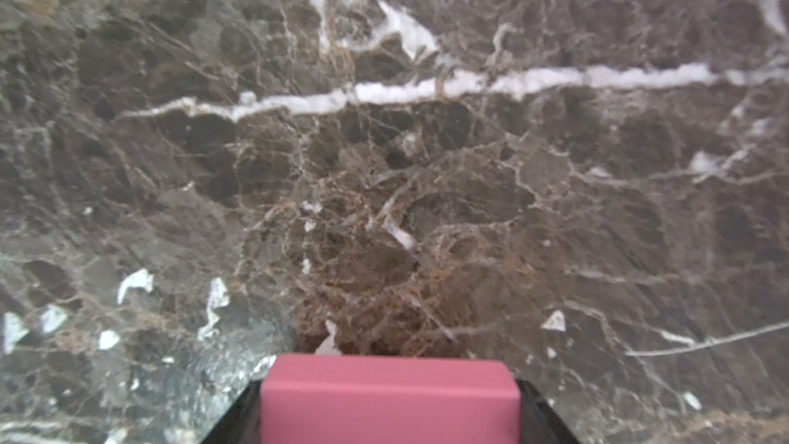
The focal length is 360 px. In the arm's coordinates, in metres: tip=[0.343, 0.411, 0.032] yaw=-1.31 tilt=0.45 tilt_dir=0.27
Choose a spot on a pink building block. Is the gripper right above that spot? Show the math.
Pink building block: pixel (388, 438)
Where the gripper would land: (389, 402)
Error right in the image ≈ -0.001 m
Error up in the image ≈ -0.002 m
Image right, in the arm's axes = (cos(yaw), sin(yaw)) = (cos(-1.31), sin(-1.31)) = (0.258, -0.966)
Image up, in the arm's axes = (-sin(yaw), cos(yaw)) = (0.966, 0.258)
Move = error right * image right + error up * image up = -0.001 * (0.258, -0.966) + (-0.002) * (0.966, 0.258) = (-0.002, 0.000) m
New position = tip + move = (0.343, 0.411) + (-0.002, 0.000) = (0.341, 0.411) m
Length of the move = sqrt((-0.002)^2 + 0.000^2) = 0.002 m
Lined up (within 0.02 m)? 0.002 < 0.02, so yes
